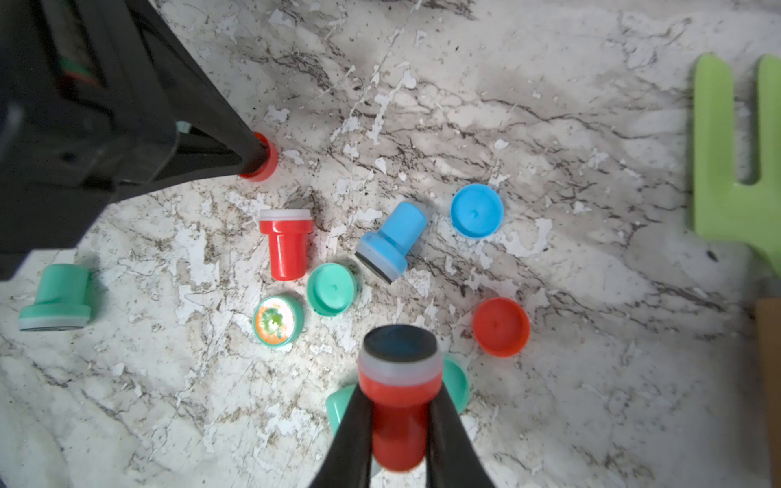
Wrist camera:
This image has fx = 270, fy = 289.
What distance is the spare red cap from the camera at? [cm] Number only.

13.7

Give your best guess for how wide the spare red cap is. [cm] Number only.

2.8

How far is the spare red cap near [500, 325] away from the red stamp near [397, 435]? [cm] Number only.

8.1

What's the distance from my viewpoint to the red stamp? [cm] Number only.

7.6

